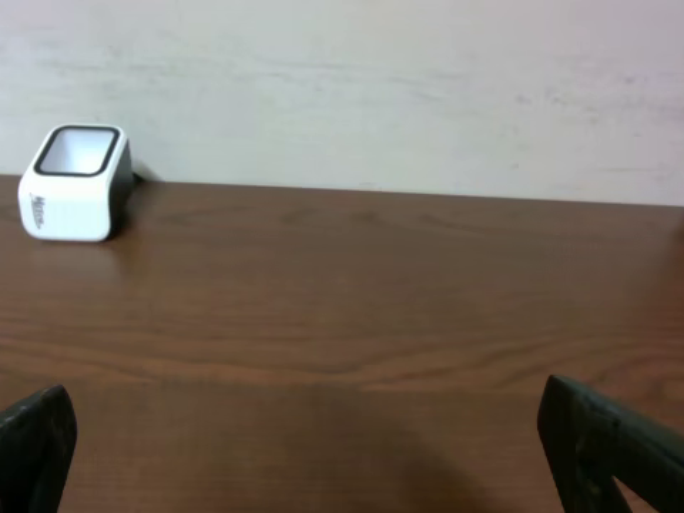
Is the pale wall at <302, 87> or the point at <128, 406> the nearer one? Reply in plain English.
=> Measured from the camera, the closer of the pale wall at <302, 87> and the point at <128, 406> is the point at <128, 406>.
Is the point at <426, 406> or the point at <442, 191> the nearer one? Reply in plain English.
=> Measured from the camera, the closer of the point at <426, 406> and the point at <442, 191> is the point at <426, 406>.
Is the point at <134, 385> or the point at <671, 89> the nearer one? Reply in plain English.
=> Measured from the camera, the closer of the point at <134, 385> and the point at <671, 89> is the point at <134, 385>.
Is the point at <195, 46> or the point at <232, 456> the nearer one? Reply in plain English.
=> Measured from the camera, the closer of the point at <195, 46> and the point at <232, 456> is the point at <232, 456>.
Please estimate how far the point at <232, 456> lies from the pale wall at <302, 87>. Answer in millimeters. Reply in plain English.
=> In the real scene, the point at <232, 456> and the pale wall at <302, 87> are separated by 420 millimetres, point to point.
Quick check: how far is the point at <134, 385> from the point at <128, 406>? Answer in millimeters. Reply in plain English.
=> The direct distance between the point at <134, 385> and the point at <128, 406> works out to 18 millimetres.
